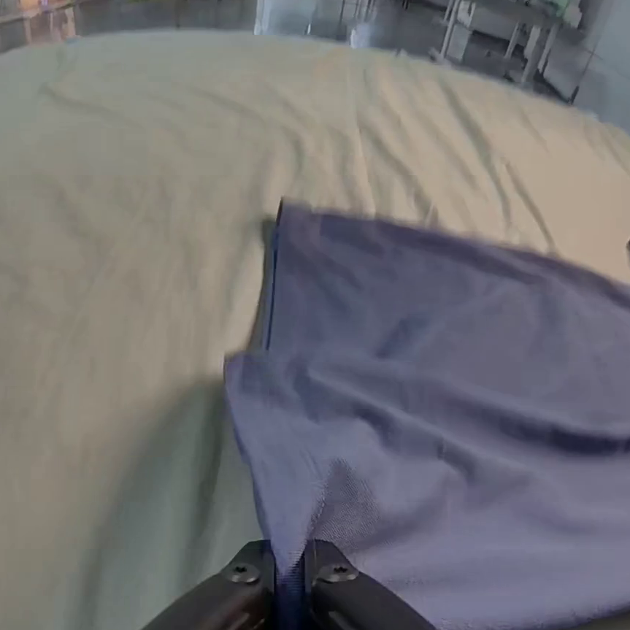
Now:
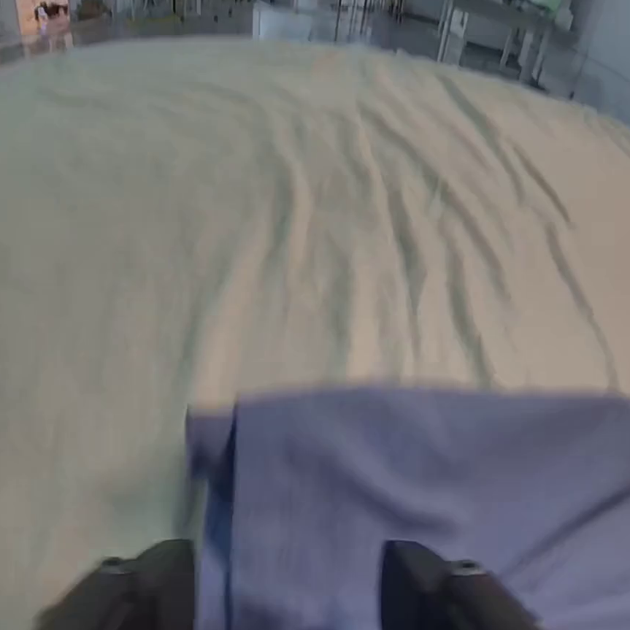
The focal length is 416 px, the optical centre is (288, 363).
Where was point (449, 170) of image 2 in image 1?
[440, 195]
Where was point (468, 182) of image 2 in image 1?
[458, 208]
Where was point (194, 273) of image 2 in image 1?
[199, 305]
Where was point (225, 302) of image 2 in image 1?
[227, 336]
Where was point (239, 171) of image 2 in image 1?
[240, 195]
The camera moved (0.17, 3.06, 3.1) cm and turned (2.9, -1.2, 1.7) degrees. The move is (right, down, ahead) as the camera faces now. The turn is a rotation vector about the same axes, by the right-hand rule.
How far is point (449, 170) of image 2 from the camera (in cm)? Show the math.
Same point in image 1: (440, 195)
Lens distortion: too large to triangulate
Depth ≈ 35.7 cm
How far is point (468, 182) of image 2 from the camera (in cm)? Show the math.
Same point in image 1: (458, 208)
Lens distortion: too large to triangulate
Depth ≈ 34.7 cm
